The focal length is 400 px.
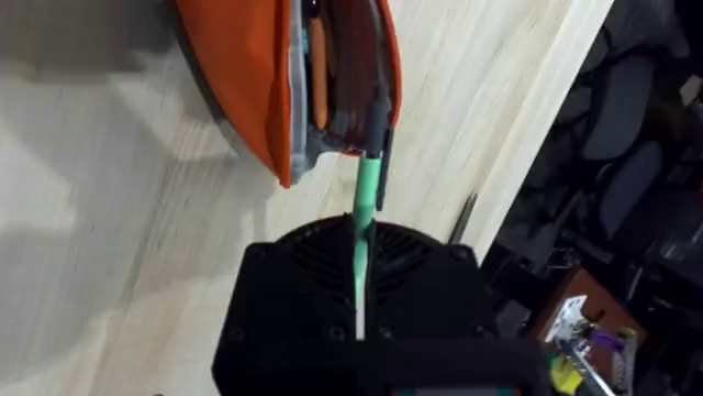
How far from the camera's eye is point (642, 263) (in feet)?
7.159

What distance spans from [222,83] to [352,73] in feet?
0.255

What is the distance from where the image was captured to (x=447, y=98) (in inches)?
15.85

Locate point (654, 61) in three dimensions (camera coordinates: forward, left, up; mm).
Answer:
(1547, -1148, 505)

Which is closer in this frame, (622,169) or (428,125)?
(428,125)

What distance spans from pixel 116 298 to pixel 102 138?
118mm

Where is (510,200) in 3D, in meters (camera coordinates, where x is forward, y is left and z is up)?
(0.556, -0.213, -0.012)

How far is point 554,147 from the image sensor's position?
7.365 ft

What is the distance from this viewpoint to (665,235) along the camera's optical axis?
6.884 ft

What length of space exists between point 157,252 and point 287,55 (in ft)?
0.591

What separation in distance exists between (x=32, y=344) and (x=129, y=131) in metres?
0.157

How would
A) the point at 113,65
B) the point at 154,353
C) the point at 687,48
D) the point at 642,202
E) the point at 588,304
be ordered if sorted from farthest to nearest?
the point at 687,48 > the point at 642,202 > the point at 588,304 > the point at 154,353 > the point at 113,65

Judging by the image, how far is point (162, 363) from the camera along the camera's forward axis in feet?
1.078

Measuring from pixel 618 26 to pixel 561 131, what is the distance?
0.673 meters

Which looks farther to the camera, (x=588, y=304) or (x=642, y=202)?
(x=642, y=202)

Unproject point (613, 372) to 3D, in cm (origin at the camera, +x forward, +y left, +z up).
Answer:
(117.1, -75.1, -52.6)

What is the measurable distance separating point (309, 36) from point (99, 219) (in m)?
0.177

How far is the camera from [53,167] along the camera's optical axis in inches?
9.13

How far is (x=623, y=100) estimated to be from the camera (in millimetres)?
1622

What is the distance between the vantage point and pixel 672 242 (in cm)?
207.4

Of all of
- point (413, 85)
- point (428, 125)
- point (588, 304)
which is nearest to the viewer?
point (413, 85)

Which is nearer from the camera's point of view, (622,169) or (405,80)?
(405,80)

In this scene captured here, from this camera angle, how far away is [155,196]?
0.273m
